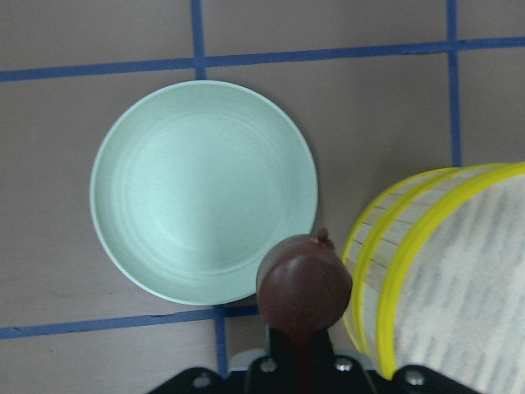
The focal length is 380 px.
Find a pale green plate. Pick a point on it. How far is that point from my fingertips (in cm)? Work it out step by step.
Where the fingertips would meet: at (294, 334), depth ≈ 16.0 cm
Pale green plate: at (205, 178), depth ≈ 35.7 cm
Ahead = object depth - fingertip depth = 35.7 - 16.0 = 19.7 cm
Right of the fingertips ≈ -6.9 cm
Down from the fingertips ≈ -7.5 cm
Total distance = √(ahead² + right² + down²) = √(19.7² + (-6.9)² + (-7.5)²) = 22.2 cm
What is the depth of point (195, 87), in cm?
33.3
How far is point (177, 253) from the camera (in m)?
0.36
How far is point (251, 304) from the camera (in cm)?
36.9
